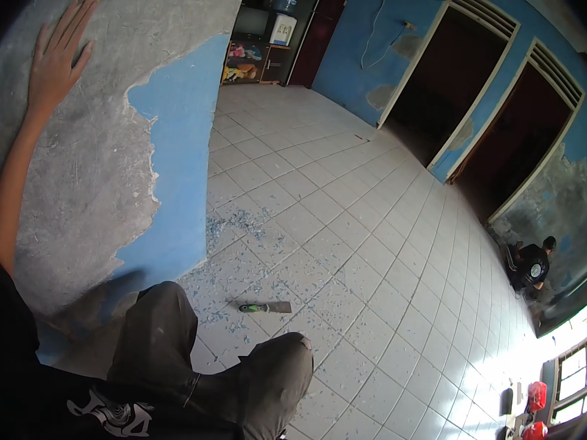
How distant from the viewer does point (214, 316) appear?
2.422 feet

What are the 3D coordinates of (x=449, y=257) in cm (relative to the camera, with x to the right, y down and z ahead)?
(118.6, 28.2, 141.4)

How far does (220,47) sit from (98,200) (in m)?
0.383

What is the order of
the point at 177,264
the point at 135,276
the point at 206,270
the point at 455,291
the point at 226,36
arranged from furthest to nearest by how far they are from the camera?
the point at 455,291
the point at 206,270
the point at 177,264
the point at 135,276
the point at 226,36

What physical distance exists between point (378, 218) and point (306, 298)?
76.5 centimetres

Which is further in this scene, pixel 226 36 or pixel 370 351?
pixel 370 351

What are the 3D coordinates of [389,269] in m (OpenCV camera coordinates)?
(0.523, 0.267, 1.134)

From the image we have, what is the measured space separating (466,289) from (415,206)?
0.800m

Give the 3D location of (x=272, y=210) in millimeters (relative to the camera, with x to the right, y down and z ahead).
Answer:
(-105, -51, 1153)

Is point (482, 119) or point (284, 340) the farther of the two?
point (482, 119)

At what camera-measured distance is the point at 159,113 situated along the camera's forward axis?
336mm

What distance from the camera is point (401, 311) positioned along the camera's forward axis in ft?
3.175

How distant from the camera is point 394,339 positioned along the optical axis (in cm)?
86.1

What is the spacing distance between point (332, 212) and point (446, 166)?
2.027 m

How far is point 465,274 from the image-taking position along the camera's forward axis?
1366 mm

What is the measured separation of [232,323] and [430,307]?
1.044 meters

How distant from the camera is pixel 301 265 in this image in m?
0.989

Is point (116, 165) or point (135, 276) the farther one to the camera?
point (135, 276)

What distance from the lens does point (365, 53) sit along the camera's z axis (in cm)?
210.4

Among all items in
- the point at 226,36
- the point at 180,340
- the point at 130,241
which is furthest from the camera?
the point at 130,241

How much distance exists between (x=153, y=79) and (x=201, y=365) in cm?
80.3

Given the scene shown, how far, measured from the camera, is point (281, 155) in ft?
4.800

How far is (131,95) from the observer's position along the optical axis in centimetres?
25.9
